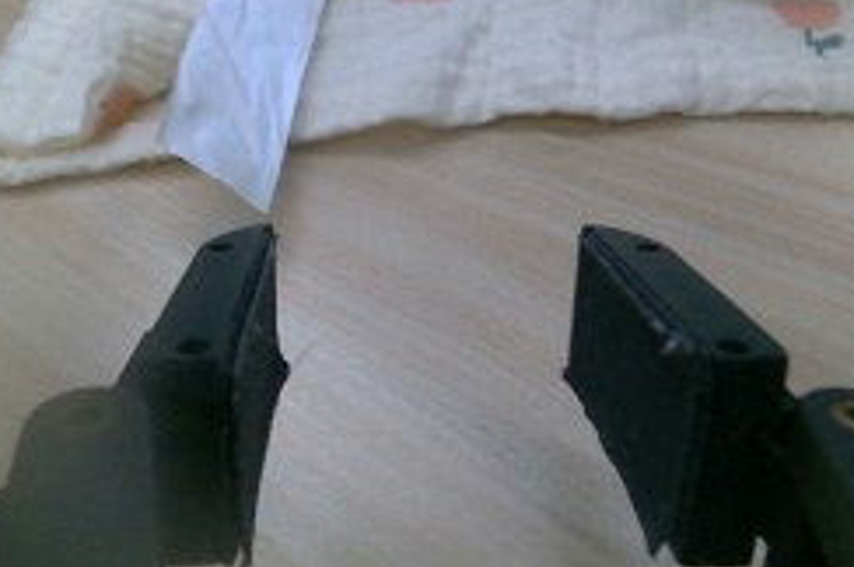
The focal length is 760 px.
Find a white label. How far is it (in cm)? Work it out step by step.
Position in the image: (253, 64)
Opposite edges: (188, 43), (303, 74)
Span in pixels = √((303 − 188)² + (74 − 43)²) = 119 px
True span ≈ 2.8 cm
Depth = focal length × true span / span in pixels = 760 × 2.8 / 119 = 17.9 cm
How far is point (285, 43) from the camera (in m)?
0.19
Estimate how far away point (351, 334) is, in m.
0.15
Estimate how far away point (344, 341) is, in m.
0.15
